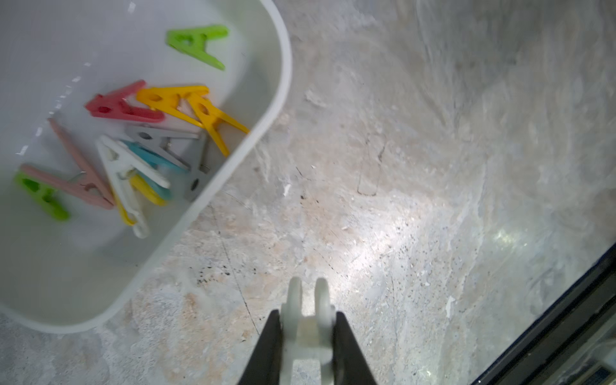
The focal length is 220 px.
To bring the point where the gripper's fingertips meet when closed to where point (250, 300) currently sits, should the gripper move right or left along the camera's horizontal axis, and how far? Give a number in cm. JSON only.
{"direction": "left", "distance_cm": 5.3}

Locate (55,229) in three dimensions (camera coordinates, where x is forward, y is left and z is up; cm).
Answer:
(19.4, 22.4, -2.7)

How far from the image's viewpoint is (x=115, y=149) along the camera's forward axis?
18.6 centimetres

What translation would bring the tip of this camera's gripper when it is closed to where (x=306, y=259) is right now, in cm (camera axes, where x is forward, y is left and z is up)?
(11.8, -0.3, -0.8)

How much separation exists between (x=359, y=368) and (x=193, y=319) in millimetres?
205

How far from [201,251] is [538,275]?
349 millimetres

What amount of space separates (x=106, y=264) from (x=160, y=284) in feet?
0.165

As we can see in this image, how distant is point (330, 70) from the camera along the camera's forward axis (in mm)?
195

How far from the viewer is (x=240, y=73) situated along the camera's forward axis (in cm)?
18.9

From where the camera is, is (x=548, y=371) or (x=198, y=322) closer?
(x=198, y=322)

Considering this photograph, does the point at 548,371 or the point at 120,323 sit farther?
the point at 548,371

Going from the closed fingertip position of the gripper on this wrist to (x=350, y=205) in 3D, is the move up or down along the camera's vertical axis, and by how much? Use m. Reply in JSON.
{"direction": "up", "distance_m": 0.042}

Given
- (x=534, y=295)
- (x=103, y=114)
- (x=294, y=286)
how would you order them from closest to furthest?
(x=294, y=286), (x=103, y=114), (x=534, y=295)

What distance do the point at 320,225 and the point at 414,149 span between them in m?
0.114

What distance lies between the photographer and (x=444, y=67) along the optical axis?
0.201 m

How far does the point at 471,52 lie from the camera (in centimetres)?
20.1

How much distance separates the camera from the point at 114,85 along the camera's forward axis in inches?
7.24

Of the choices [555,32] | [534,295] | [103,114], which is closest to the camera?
[103,114]

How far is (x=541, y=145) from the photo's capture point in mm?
215

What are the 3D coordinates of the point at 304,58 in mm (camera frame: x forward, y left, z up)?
(192, 0, 115)

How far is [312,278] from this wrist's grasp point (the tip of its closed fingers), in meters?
0.123

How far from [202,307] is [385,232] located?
0.193 m

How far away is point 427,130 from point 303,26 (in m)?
0.145

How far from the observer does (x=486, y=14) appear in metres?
0.198

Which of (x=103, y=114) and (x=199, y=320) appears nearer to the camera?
(x=103, y=114)

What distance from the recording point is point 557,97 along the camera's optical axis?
0.211m

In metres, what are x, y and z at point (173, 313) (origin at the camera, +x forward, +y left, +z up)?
(0.210, 0.127, -0.107)
